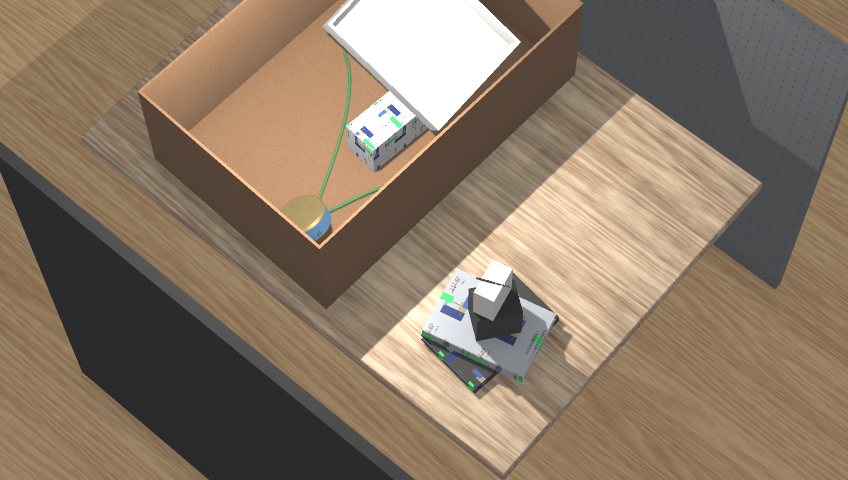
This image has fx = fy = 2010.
I'd like to know the distance between the book at (492, 351) and the bin at (424, 49).
Answer:
0.52 m
What's the straight distance from the box at (491, 292) over to pixel (241, 134)?
Answer:
0.58 m
Give me the range from the camera to the bin at (424, 49).
Answer:
3.28 m
From this vantage point, how far off is the box at (491, 292)?
Answer:
3.02 m
how far is it pixel (491, 298) to pixel (496, 287)
Answer:
0.02 m
Pixel (453, 314) is how far from pixel (420, 99)?
Answer:
0.37 m
